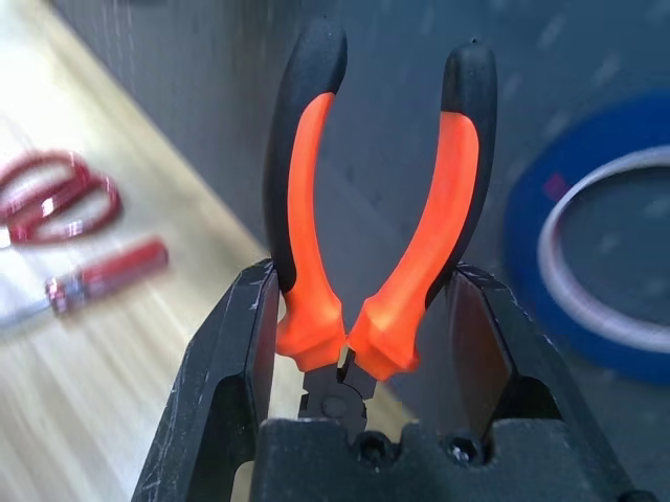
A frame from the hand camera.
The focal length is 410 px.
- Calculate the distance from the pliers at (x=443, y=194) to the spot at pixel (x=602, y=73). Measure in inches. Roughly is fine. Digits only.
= 4
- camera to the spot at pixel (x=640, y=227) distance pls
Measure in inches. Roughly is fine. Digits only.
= 6
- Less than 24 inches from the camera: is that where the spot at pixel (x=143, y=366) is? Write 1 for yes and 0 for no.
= 1
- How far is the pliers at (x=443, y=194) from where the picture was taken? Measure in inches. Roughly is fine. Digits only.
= 4
